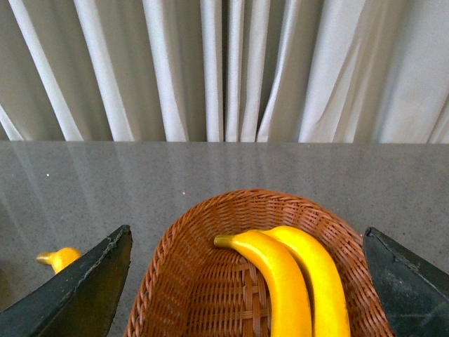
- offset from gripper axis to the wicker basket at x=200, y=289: left 37 millimeters and down 212 millimeters
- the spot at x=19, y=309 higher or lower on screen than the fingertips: lower
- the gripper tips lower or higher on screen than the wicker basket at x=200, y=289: higher
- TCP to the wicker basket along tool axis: 136 millimeters
